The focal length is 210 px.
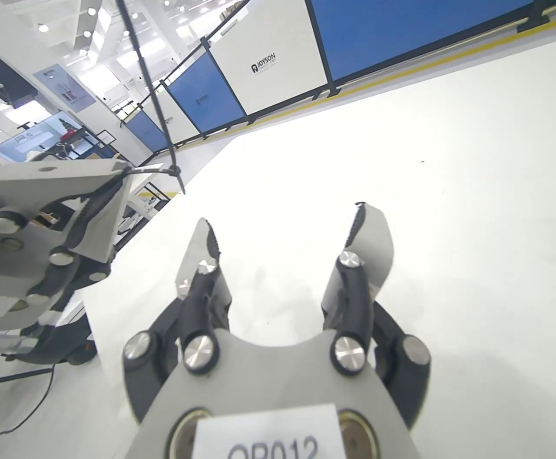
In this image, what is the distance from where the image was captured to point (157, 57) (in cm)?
427.3

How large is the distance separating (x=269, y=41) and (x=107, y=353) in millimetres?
2661

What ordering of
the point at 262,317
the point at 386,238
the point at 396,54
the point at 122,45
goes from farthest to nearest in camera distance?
the point at 122,45 → the point at 396,54 → the point at 262,317 → the point at 386,238

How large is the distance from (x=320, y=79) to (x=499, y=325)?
2517mm

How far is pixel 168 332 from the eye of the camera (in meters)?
0.069

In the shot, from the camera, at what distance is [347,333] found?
0.199 ft

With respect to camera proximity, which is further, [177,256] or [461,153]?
[177,256]

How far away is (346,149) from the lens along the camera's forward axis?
1.006 ft

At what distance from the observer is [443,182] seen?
0.193 metres

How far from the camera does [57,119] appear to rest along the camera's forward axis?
295.8 centimetres

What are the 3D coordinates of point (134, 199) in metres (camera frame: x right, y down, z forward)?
(-0.992, -0.130, 1.307)

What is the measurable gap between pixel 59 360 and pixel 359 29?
3184 millimetres

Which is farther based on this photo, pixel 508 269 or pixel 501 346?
pixel 508 269

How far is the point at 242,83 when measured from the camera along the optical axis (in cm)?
247.0

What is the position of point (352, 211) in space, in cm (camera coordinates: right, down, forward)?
(8.1, -0.8, 22.2)

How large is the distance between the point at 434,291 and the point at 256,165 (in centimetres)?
36.3

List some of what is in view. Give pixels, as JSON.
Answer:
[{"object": "zip tie", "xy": [173, 168]}]

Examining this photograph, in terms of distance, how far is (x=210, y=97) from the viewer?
2840mm
